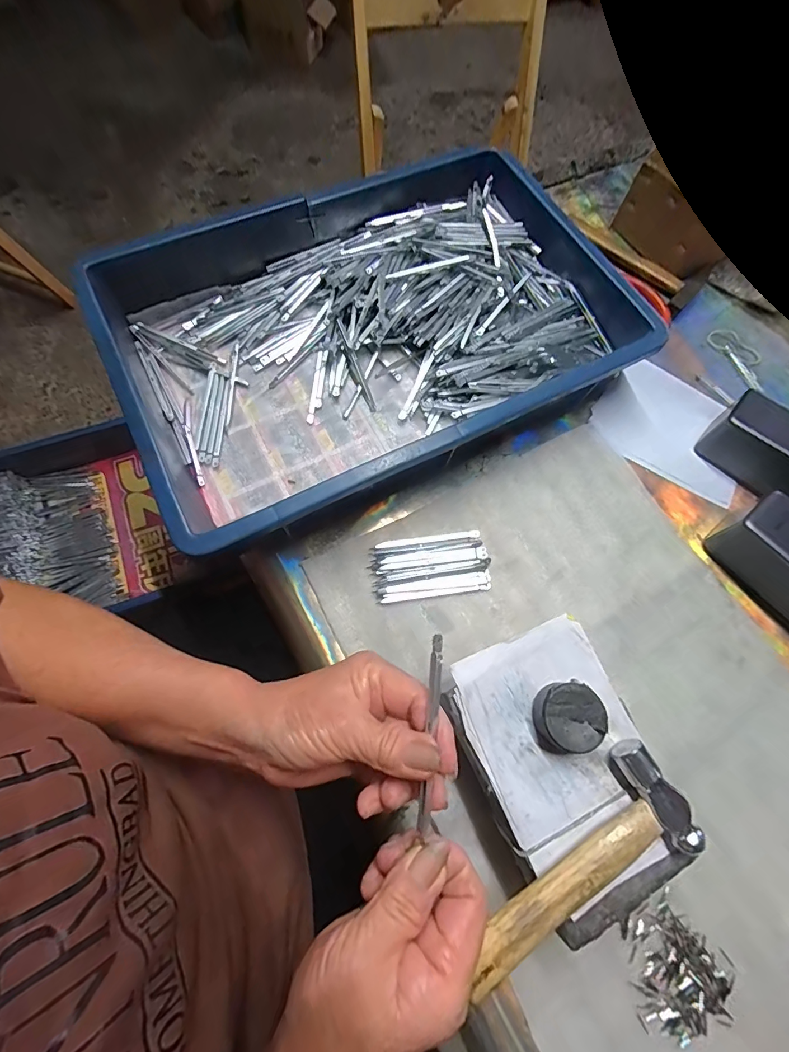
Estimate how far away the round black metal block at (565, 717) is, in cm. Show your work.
Endpoints: (531, 717), (608, 717)
Real size ≈ 4.7 cm
Apparent size = 608 - 531 = 77 px
Focal length ≈ 440 px
Distance = focal length * real size / apparent size = 440 * 4.7 / 77 = 26.9 cm
